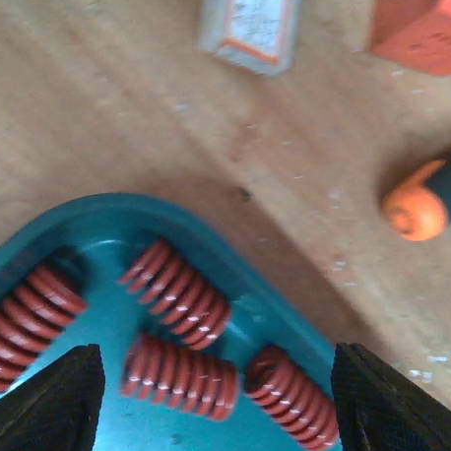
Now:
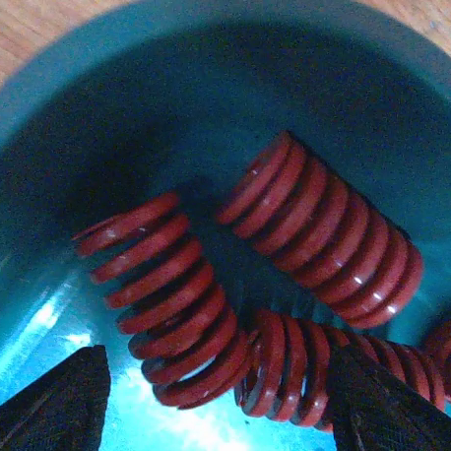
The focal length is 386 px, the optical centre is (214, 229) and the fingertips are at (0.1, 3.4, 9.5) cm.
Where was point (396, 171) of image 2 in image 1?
[210, 265]
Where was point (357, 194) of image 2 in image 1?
[199, 272]
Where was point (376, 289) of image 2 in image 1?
[202, 326]
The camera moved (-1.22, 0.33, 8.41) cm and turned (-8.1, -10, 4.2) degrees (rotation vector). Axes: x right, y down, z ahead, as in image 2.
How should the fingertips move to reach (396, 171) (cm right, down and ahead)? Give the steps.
In image 1: (210, 265)
Lens distortion: small
Corrected for the turn = (210, 265) rotated by (8.1, 10, -4.2) degrees = (279, 208)
Parallax in x = 279 - 396 = -117 px
Pixels from centre = 279 - 214 = 65 px
Depth = (focal length * move right - pixels from centre * move ahead) / parallax = (386 * (-1.22) - 65 * 8.41) / (-117) = (-470.92 - 546.65) / (-117) = -1017.57 / (-117) = 8.7 cm
Right of the camera = (x - centre x) * depth / focal length = (396 - 214) * 8.7 / 386 = 4.1 cm
Down from the camera = (y - centre y) * depth / focal length = (171 - 229) * 8.7 / 386 = -1.3 cm
Offset = (right, down, depth) - fingertips = (4.1, -1.3, 8.7) - (0.1, 3.4, 9.5) = (4.0, -4.7, -0.8) cm
Between the fingers? no
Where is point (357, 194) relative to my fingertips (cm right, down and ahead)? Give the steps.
In image 1: (199, 272)
Lens distortion: small
Corrected for the turn = (199, 272) rotated by (8.1, 10, -4.2) degrees = (268, 216)
Parallax in x = 268 - 357 = -89 px
Pixels from centre = 268 - 214 = 54 px
Depth = (focal length * move right - pixels from centre * move ahead) / parallax = (386 * (-1.22) - 54 * 8.41) / (-89) = (-470.92 - 454.14) / (-89) = -925.06 / (-89) = 10.4 cm
Right of the camera = (x - centre x) * depth / focal length = (357 - 214) * 10.4 / 386 = 3.9 cm
Down from the camera = (y - centre y) * depth / focal length = (194 - 229) * 10.4 / 386 = -0.9 cm
Offset = (right, down, depth) - fingertips = (3.9, -0.9, 10.4) - (0.1, 3.4, 9.5) = (3.8, -4.3, 0.9) cm
Between the fingers? no
